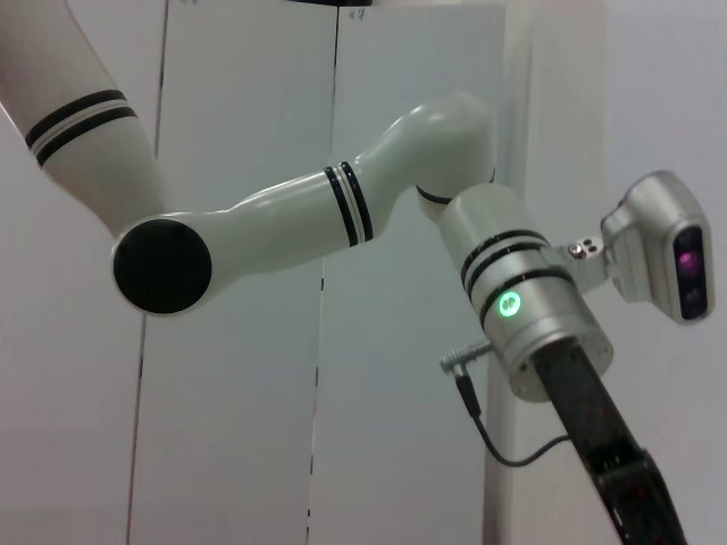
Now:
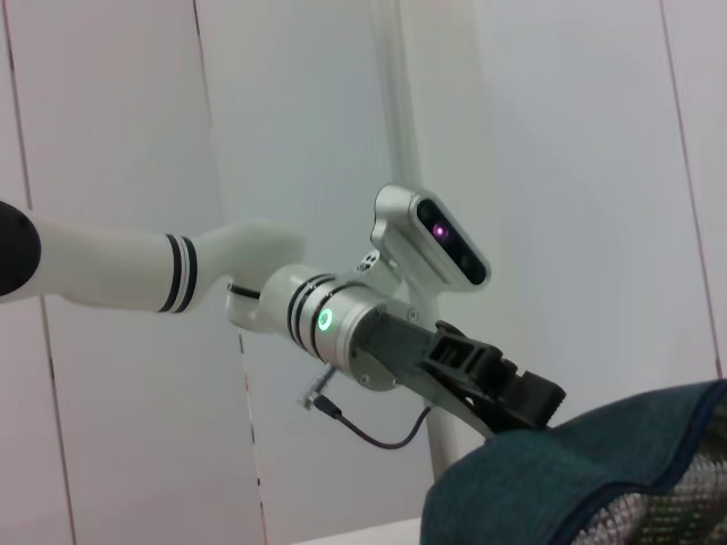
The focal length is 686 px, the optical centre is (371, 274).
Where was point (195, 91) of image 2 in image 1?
[319, 129]
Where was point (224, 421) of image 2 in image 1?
[286, 447]
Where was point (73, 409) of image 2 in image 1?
[151, 406]
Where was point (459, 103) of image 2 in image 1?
[572, 186]
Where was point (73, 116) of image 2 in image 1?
[205, 136]
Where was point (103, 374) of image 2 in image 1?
[185, 379]
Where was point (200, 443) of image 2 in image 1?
[260, 463]
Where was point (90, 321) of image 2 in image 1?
[183, 327]
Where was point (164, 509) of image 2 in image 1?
[214, 520]
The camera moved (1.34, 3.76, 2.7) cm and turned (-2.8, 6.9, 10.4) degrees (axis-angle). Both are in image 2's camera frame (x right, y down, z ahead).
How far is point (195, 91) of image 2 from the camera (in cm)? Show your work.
Match in image 1: (319, 129)
Lens distortion: small
Corrected for the turn = (319, 129) rotated by (2.8, -6.9, -10.4) degrees = (205, 110)
Disparity in y = 110 - 91 = 19 px
Pixels from centre = 110 - 274 = -164 px
Depth = (focal length * move down - pixels from centre * move ahead) / disparity = (686 * 3.76 - (-164) * 2.7) / 19 = (2579.36 - (-442.8)) / 19 = 3022.16 / 19 = 159.1 cm
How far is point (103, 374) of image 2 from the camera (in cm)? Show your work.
Match in image 1: (185, 379)
Lens distortion: small
Corrected for the turn = (185, 379) rotated by (2.8, -6.9, -10.4) degrees = (115, 389)
Disparity in y = 389 - 374 = 15 px
Pixels from centre = 389 - 274 = 115 px
Depth = (focal length * move down - pixels from centre * move ahead) / disparity = (686 * 3.76 - 115 * 2.7) / 15 = (2579.36 - 310.5) / 15 = 2268.86 / 15 = 151.3 cm
